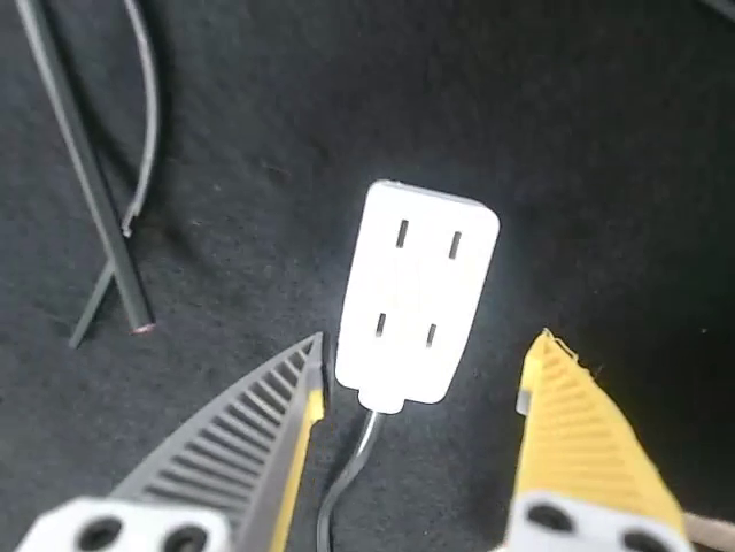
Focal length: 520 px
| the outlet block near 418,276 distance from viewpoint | 12.7cm |
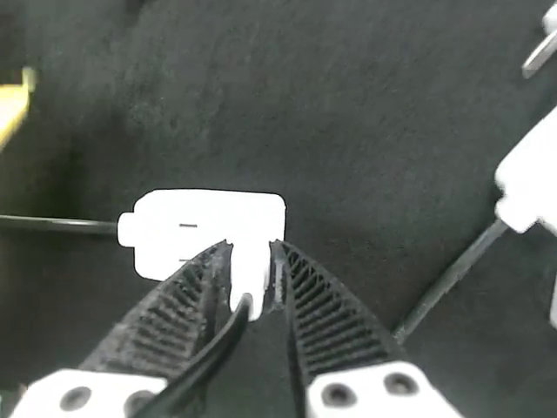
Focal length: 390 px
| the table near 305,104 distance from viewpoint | 13.3cm |
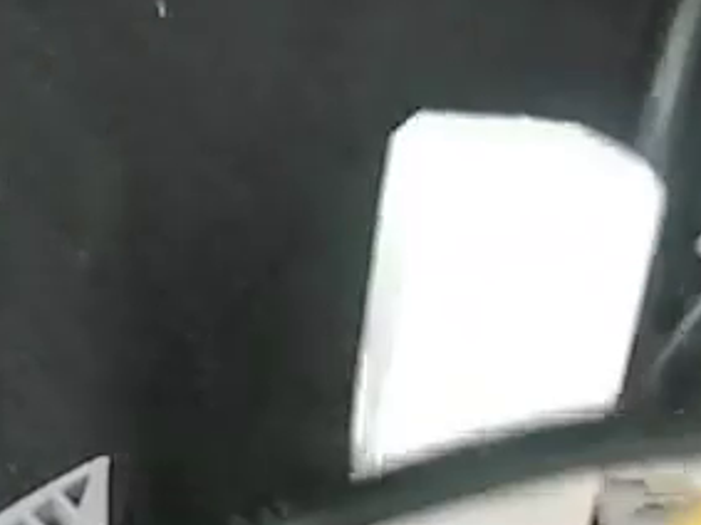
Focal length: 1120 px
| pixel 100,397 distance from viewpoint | 12.6cm |
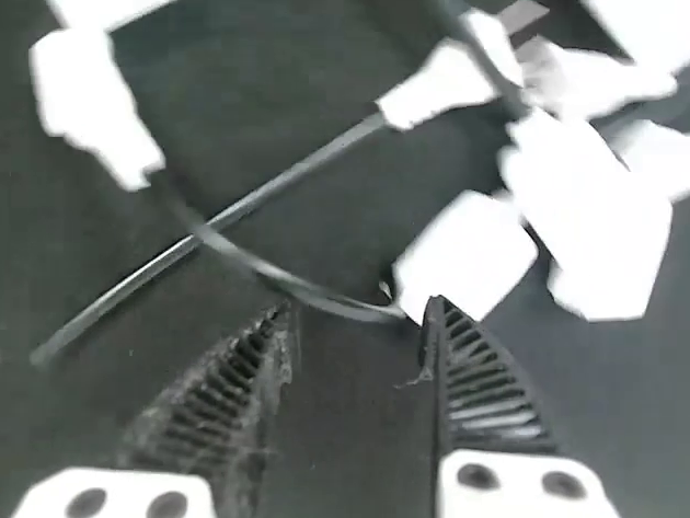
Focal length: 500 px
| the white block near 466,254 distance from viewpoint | 17.8cm |
